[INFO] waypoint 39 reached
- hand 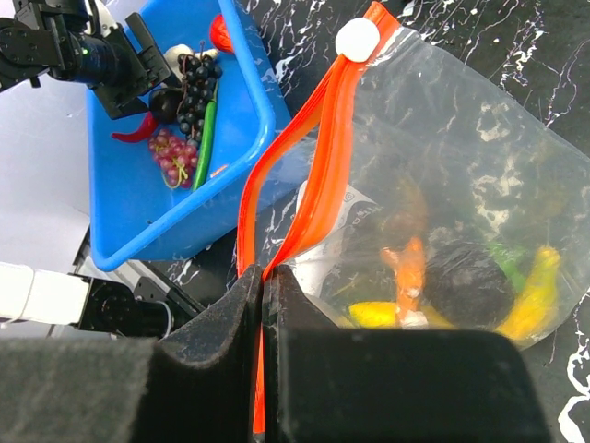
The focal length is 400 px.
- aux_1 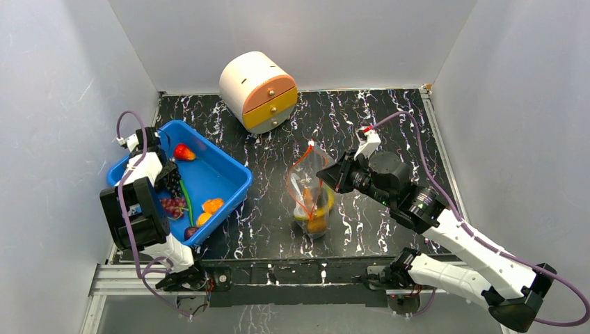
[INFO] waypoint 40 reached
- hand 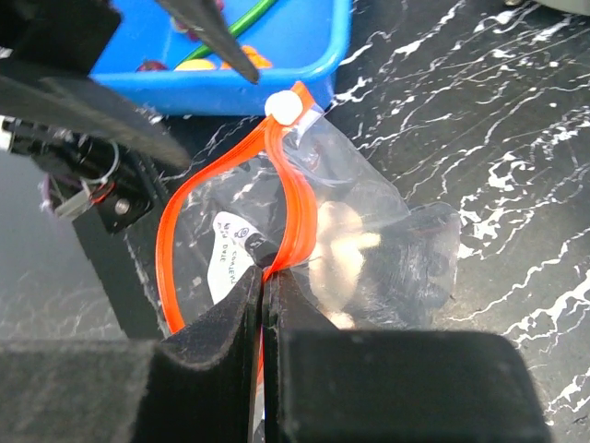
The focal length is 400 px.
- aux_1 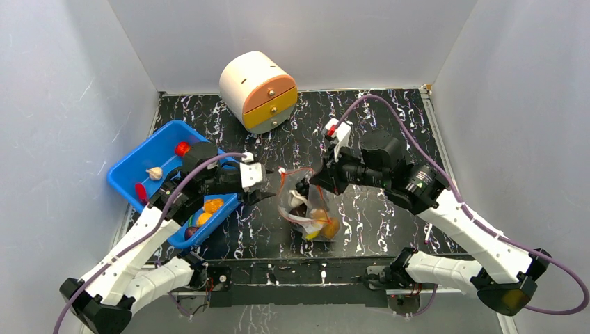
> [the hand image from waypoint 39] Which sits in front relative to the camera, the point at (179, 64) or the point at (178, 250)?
The point at (178, 250)
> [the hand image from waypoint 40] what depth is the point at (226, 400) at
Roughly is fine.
0.07 m
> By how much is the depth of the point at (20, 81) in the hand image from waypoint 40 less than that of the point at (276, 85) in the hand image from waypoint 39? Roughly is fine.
0.38 m
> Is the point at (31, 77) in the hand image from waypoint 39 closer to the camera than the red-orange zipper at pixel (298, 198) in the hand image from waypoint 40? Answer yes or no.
No
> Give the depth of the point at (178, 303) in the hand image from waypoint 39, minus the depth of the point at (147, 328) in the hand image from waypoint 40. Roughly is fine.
0.11 m
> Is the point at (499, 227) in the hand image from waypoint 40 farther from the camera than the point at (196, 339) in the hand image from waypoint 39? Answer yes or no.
Yes
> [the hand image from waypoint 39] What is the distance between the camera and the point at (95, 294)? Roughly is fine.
0.47 m
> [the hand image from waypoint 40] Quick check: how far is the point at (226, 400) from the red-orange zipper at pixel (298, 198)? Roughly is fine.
0.06 m
